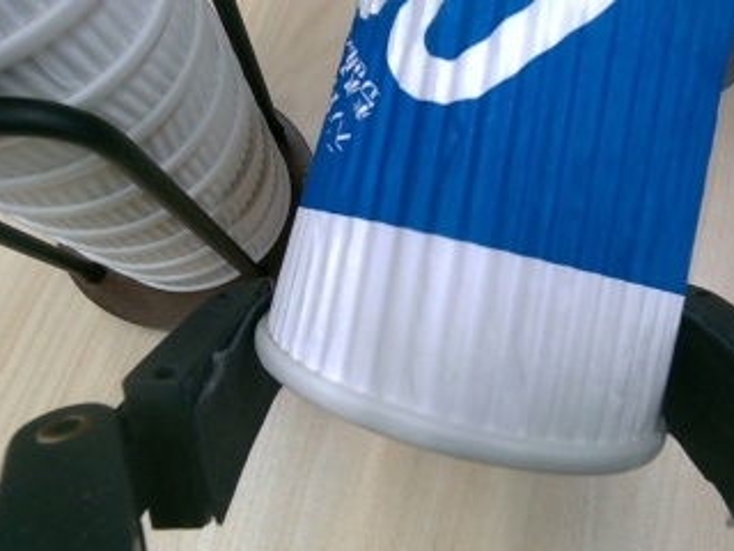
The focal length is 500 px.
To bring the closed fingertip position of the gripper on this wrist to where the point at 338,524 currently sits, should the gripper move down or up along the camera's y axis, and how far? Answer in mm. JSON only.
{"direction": "down", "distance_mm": 84}

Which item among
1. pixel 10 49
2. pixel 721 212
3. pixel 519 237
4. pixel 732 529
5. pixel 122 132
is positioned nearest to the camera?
pixel 519 237

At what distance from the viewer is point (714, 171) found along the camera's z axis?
0.705 feet

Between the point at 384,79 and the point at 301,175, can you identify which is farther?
the point at 301,175

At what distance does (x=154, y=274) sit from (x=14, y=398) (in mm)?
83

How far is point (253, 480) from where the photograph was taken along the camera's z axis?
0.190 m

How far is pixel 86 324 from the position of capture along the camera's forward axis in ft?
0.694

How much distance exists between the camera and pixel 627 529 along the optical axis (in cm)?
17.5

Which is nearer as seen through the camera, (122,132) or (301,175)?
(122,132)

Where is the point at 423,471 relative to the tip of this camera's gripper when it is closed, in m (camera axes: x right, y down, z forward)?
(0.002, 0.067, 0.075)

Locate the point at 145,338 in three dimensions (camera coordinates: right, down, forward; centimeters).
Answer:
(-8.9, 2.5, 20.9)

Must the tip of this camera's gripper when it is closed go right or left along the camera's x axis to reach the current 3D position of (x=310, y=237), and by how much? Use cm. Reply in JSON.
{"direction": "left", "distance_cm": 2.6}

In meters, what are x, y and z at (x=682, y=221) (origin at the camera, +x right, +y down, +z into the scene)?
(0.039, -0.007, 0.058)

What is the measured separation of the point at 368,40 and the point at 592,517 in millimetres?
185

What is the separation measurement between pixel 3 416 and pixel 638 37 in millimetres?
241

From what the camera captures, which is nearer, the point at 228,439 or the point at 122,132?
the point at 228,439

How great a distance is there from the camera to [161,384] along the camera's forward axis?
0.061m

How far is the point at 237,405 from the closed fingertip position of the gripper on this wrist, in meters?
0.055

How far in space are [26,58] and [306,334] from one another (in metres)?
0.068

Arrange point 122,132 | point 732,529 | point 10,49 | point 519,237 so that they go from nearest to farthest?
point 519,237 → point 10,49 → point 122,132 → point 732,529

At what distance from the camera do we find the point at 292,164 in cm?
21.3

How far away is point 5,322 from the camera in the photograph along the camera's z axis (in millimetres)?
214

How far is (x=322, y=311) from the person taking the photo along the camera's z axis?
0.061 metres

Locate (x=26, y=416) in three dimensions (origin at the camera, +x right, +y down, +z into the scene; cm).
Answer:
(-13.1, 5.4, 20.2)

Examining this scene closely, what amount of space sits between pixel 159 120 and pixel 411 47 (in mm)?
76

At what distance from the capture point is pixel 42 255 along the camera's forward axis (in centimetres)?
17.6

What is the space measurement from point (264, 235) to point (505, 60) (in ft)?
0.485
